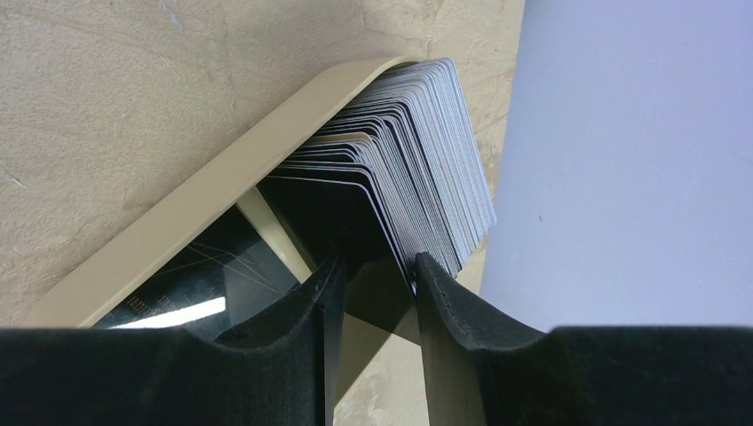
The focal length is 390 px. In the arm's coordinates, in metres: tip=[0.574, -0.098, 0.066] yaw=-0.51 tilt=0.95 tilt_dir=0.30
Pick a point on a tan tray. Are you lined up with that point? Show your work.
Tan tray: pixel (95, 287)
Where the gripper would land if it went straight down: (307, 231)
Error right in the image ≈ -0.087 m
Error up in the image ≈ 0.008 m (measured in the arm's xy plane; from this camera angle, the point appears below the landing spot)
Image right, in the arm's axes = (cos(yaw), sin(yaw)) = (cos(-0.51), sin(-0.51)) = (0.873, -0.488)
Image up, in the arm's axes = (-sin(yaw), cos(yaw)) = (0.488, 0.873)
Move = error right × image right + error up × image up = -0.087 × (0.873, -0.488) + 0.008 × (0.488, 0.873) = (-0.072, 0.049) m
Target = tip + move = (0.574, -0.098) + (-0.072, 0.049) = (0.502, -0.049) m
Length of the move = √((-0.072)² + 0.049²) = 0.087 m
Lined up (within 0.02 m)? 0.087 ≥ 0.02, so no
